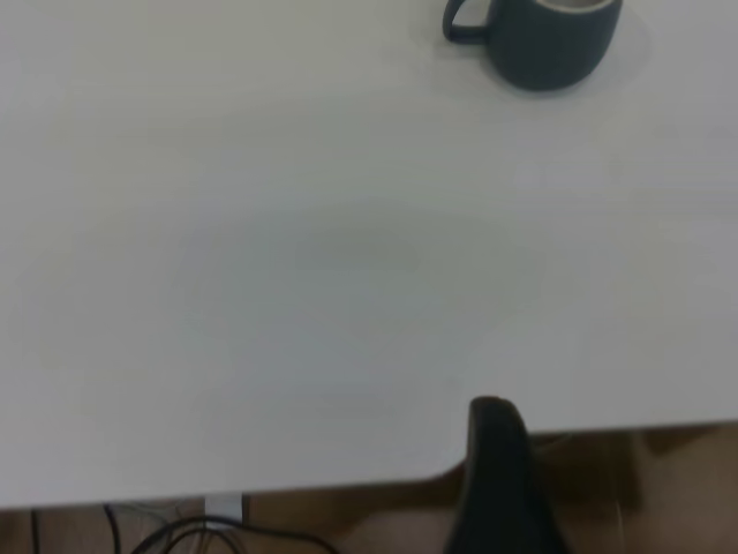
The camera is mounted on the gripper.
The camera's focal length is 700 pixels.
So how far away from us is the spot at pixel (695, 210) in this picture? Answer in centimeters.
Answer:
51.1 cm
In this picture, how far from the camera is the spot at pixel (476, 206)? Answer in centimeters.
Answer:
50.9 cm
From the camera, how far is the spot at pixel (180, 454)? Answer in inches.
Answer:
17.8 in
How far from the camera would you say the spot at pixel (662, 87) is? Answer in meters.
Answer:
0.543 m
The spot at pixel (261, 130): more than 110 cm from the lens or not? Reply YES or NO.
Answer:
NO
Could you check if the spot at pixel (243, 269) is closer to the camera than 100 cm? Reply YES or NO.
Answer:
YES
